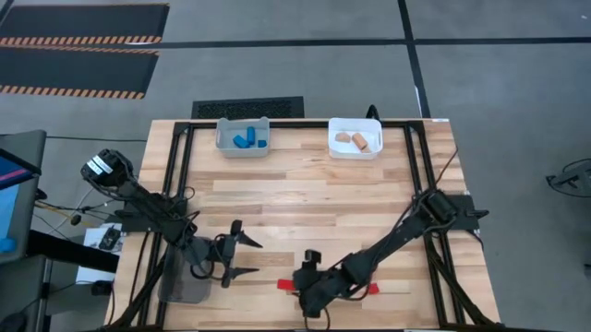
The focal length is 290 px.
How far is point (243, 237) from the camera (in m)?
0.841
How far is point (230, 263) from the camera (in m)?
0.810
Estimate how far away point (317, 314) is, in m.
0.793
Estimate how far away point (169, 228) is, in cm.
77.1
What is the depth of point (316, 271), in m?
0.804
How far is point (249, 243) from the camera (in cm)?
85.3
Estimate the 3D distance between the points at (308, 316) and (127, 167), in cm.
59.2
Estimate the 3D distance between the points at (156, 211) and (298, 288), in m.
0.412
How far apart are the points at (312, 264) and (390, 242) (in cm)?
27.4
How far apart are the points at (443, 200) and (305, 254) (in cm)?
40.6
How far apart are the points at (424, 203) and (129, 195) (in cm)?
68.8
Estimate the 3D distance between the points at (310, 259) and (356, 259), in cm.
17.7
